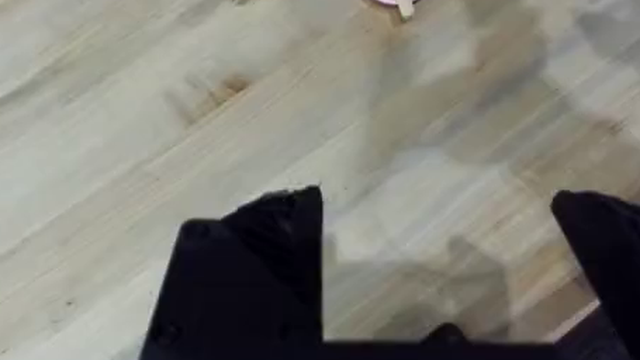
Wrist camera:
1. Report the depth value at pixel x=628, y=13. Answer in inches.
I'd estimate 20.2 inches.
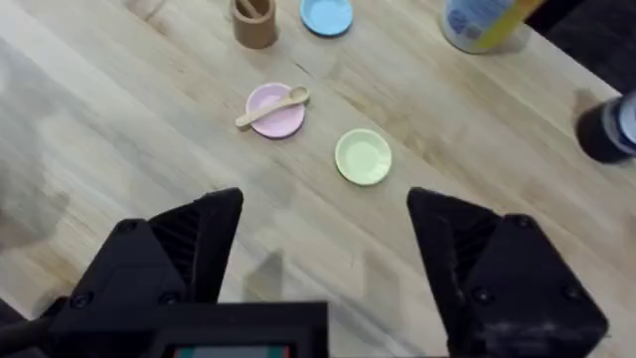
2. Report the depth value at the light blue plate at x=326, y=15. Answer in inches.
I'd estimate 21.5 inches.
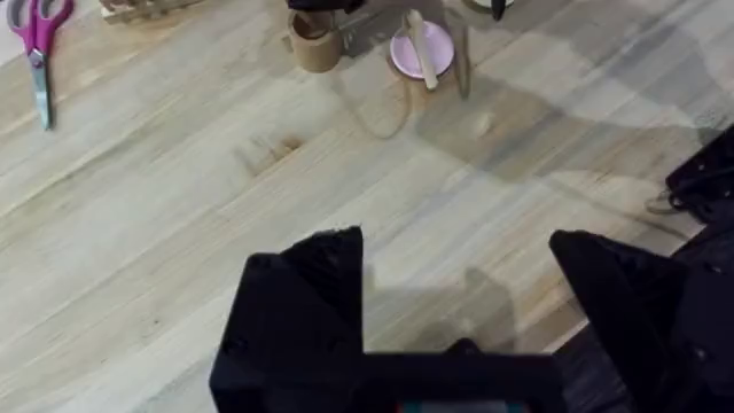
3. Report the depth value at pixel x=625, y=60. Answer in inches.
I'd estimate 20.7 inches.
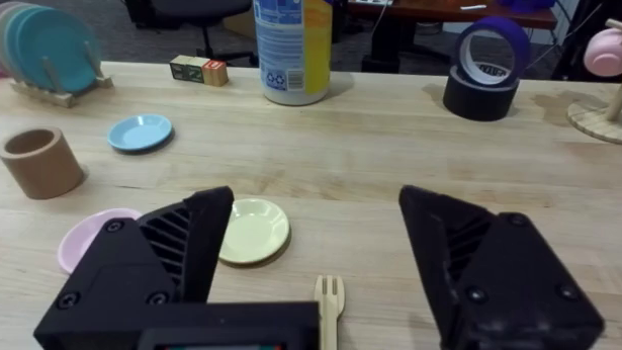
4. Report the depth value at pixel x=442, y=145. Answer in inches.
I'd estimate 18.7 inches.
